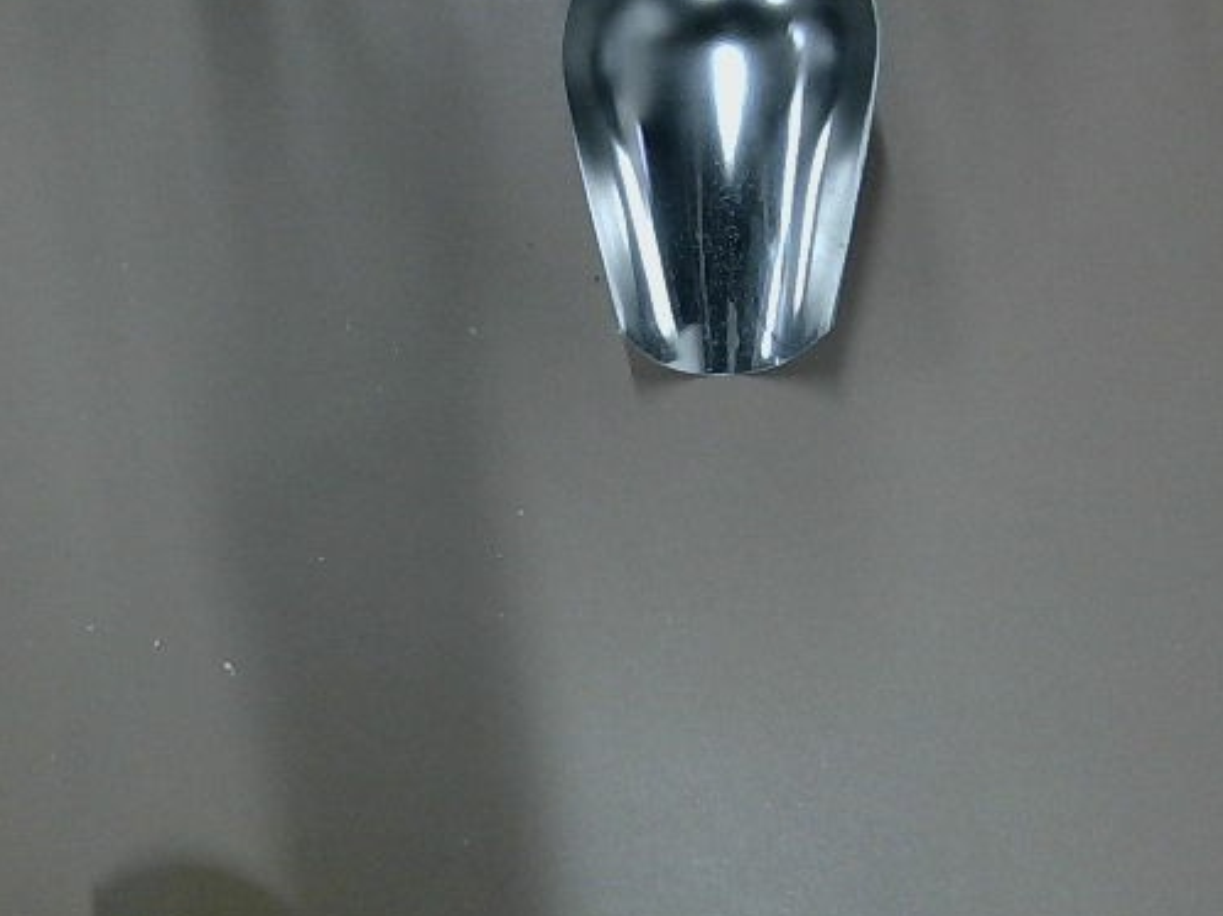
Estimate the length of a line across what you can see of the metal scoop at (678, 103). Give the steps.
Real size ≈ 9.4 cm
Endpoints: (568, 103), (875, 103)
Size in pixels = 875 - 568 = 307 px
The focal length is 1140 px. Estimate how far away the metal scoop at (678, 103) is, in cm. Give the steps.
Depth = focal length * real size / size in pixels = 1140 * 9.4 / 307 = 34.9 cm
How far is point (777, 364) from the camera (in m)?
0.364
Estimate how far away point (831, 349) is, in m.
0.379
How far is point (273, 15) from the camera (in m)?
0.395
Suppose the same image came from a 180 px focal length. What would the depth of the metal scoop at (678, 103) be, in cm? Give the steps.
Depth = focal length * real size / size in pixels = 180 * 9.4 / 307 = 5.5 cm
